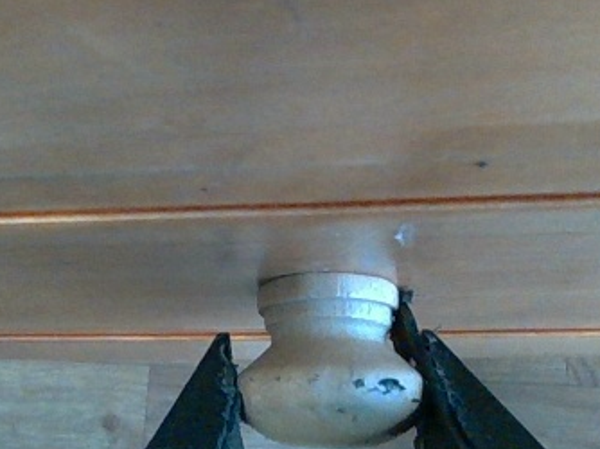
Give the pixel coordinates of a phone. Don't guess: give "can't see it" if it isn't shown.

can't see it

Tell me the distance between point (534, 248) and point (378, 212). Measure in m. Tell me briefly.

The distance separating point (534, 248) and point (378, 212) is roughly 0.020m.

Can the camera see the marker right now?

Nope

